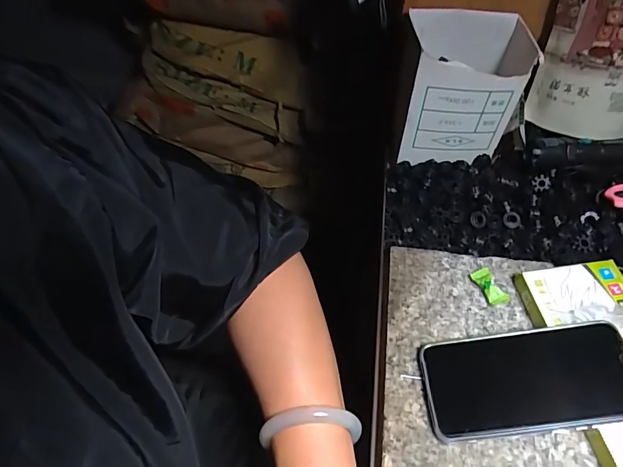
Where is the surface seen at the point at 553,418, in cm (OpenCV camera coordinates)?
(17.5, 13.3, 28.9)

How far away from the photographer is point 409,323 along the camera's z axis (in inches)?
14.36

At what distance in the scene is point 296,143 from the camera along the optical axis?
1.144 meters

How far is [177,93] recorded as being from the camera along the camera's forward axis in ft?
3.849

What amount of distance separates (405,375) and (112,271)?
0.236 metres

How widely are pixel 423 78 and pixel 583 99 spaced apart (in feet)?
0.585

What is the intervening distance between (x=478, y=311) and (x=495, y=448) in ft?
0.375

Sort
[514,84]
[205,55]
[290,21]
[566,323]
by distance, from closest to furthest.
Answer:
[566,323] → [514,84] → [290,21] → [205,55]

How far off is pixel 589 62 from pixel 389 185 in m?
0.236

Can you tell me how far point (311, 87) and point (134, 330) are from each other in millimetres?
856

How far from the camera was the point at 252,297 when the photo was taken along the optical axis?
0.962 ft

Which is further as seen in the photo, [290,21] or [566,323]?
[290,21]

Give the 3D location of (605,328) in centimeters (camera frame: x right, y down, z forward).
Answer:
(23.9, 7.7, 32.2)

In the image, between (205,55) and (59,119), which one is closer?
(59,119)

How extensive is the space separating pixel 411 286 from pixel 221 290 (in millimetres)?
185

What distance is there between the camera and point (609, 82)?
40.6 centimetres

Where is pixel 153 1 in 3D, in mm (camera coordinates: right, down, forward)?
(-335, -498, 918)

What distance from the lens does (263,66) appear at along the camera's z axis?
39.39 inches

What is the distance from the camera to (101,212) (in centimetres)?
19.5

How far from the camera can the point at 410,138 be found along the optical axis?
1.565 ft

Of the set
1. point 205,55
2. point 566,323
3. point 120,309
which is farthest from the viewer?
point 205,55

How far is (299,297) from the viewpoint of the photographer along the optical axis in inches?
12.48

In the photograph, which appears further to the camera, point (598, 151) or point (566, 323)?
point (598, 151)
